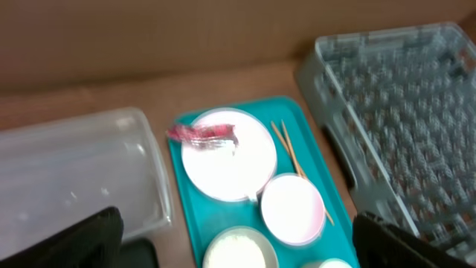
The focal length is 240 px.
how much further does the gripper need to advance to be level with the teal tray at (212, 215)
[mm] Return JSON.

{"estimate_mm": 260}

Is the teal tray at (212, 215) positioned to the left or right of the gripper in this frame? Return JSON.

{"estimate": "left"}

